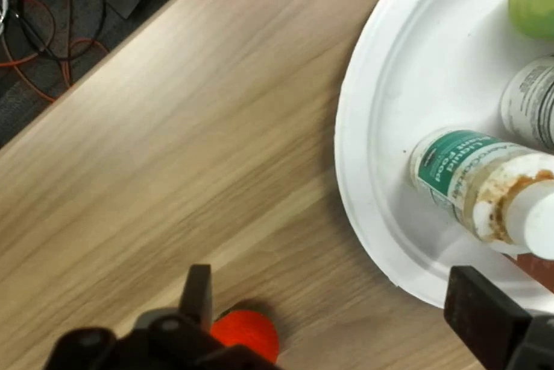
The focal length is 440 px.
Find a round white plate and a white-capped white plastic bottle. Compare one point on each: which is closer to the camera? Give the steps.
Round white plate: pixel (442, 53), depth ≈ 22.4 cm
White-capped white plastic bottle: pixel (503, 186), depth ≈ 16.9 cm
Comparison: 16.9 < 22.4
Answer: white-capped white plastic bottle
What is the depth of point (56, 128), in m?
0.242
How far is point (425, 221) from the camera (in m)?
0.253
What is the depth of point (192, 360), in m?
0.096
